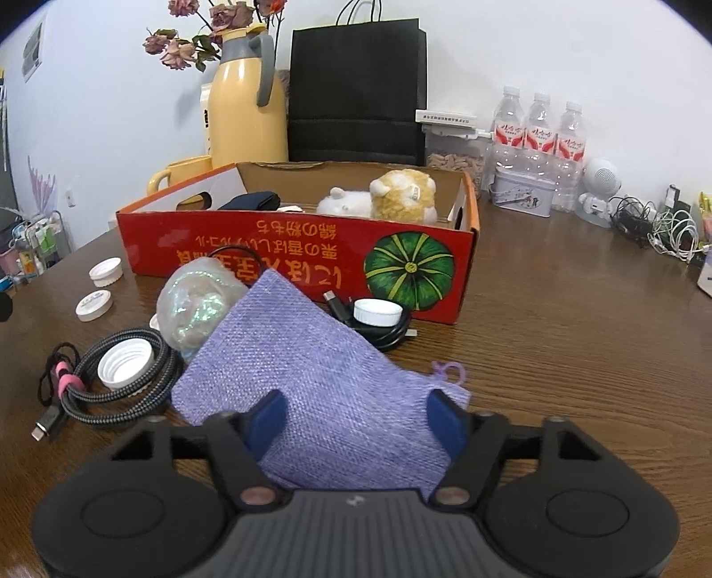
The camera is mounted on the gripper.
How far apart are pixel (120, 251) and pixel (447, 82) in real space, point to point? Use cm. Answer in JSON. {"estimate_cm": 64.5}
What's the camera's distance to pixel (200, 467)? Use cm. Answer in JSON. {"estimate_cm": 12.6}
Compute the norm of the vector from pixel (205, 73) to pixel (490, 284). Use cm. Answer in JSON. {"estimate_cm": 87.9}
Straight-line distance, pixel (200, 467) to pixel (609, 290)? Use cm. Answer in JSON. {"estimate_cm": 39.6}
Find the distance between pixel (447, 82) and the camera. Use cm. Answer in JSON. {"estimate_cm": 51.1}
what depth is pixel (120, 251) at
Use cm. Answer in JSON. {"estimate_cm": 36.1}
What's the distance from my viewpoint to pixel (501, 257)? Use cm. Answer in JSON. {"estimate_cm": 33.3}
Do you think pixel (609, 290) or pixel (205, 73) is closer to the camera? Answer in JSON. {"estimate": "pixel (609, 290)"}
